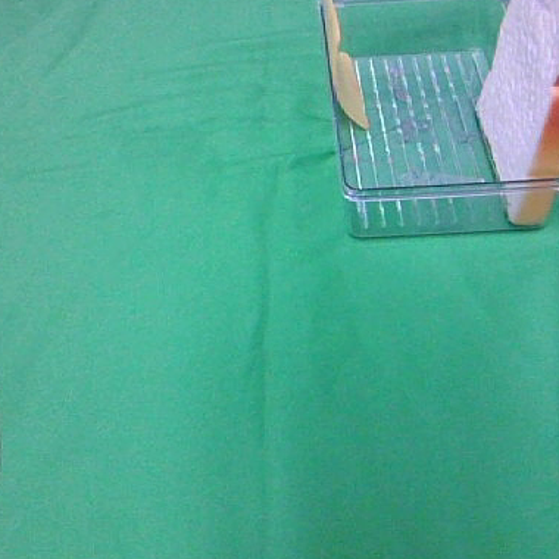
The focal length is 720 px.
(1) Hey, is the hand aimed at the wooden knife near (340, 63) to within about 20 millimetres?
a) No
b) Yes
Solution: a
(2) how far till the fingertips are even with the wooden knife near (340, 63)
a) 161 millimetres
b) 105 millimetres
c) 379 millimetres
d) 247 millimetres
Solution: c
